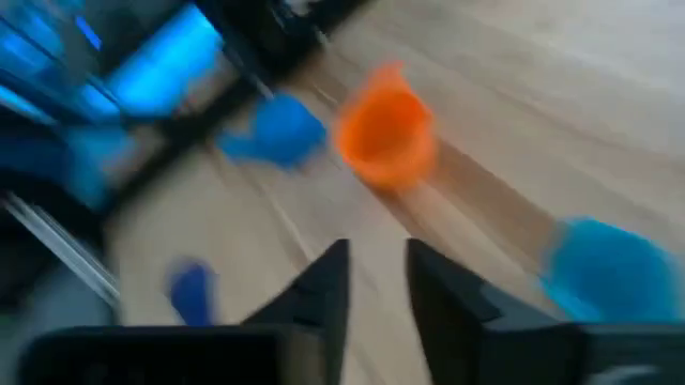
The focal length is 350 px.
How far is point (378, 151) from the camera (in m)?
0.33
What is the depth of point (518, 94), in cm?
31.9
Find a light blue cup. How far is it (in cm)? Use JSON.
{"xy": [610, 282], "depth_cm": 21.1}
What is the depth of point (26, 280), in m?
0.50
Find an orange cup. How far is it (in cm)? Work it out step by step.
Pixel: (383, 139)
Endpoints: (344, 158), (426, 108)
Apparent span = √((426 − 344)² + (158 − 108)²) = 96 px
Real span ≈ 8.4 cm
Distance from the camera = focal length × real span ÷ apparent span = 350 × 8.4 ÷ 96 = 30.6 cm
